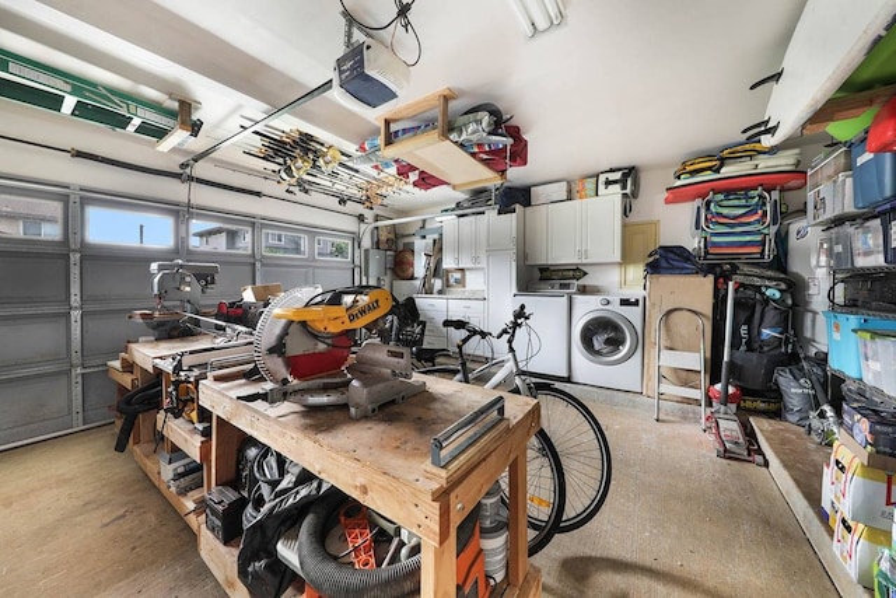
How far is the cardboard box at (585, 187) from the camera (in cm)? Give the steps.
Edge pixels: (571, 187), (597, 187)
True size ≈ 33.4 cm
Size in the image = 597 − 571 = 26 px
Focal length ≈ 300 px
Depth = focal length × true size / size in the image = 300 × 33.4 / 26 = 385.4 cm
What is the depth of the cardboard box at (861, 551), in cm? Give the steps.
Edge pixels: (883, 529), (862, 587)
True size ≈ 22.9 cm
Size in the image = √((883 − 862)² + (587 − 529)²) = 62 px
Depth = focal length × true size / size in the image = 300 × 22.9 / 62 = 110.8 cm
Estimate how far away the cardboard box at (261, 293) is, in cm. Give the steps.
Edge pixels: (241, 294), (282, 291)
True size ≈ 38.2 cm
Size in the image = √((282 − 241)² + (294 − 291)²) = 41 px
Depth = focal length × true size / size in the image = 300 × 38.2 / 41 = 279.5 cm
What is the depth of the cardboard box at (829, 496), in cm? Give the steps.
Edge pixels: (823, 463), (832, 528)
True size ≈ 30.5 cm
Size in the image = √((832 − 823)² + (528 − 463)²) = 66 px
Depth = focal length × true size / size in the image = 300 × 30.5 / 66 = 138.6 cm
